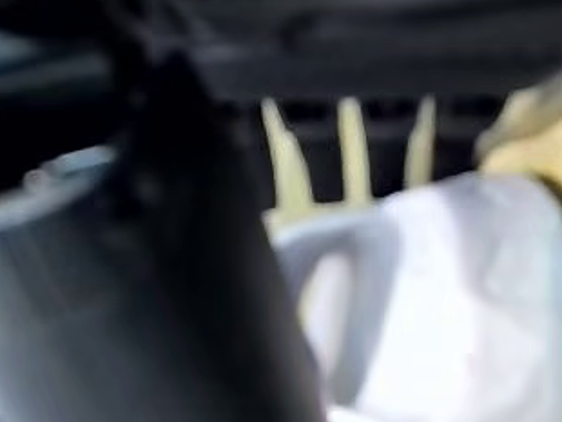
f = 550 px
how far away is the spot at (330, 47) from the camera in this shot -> Around 2.3 inches.
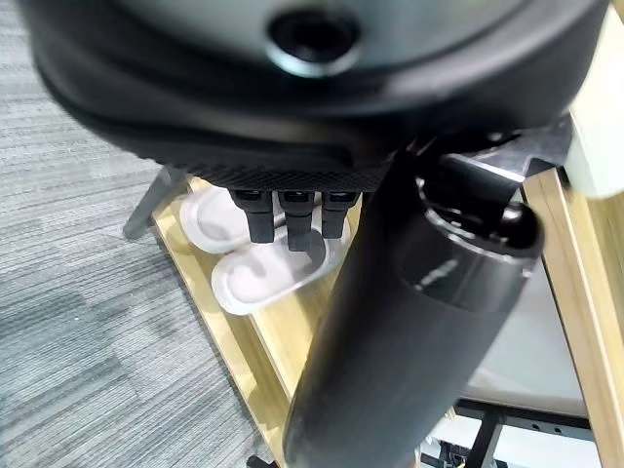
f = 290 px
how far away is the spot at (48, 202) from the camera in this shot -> Around 21.3 inches.
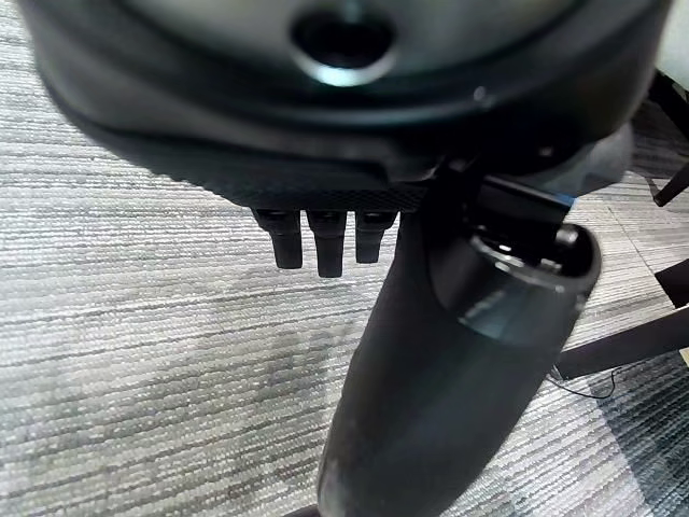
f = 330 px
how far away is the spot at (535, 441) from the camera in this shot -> Around 10.3 inches.
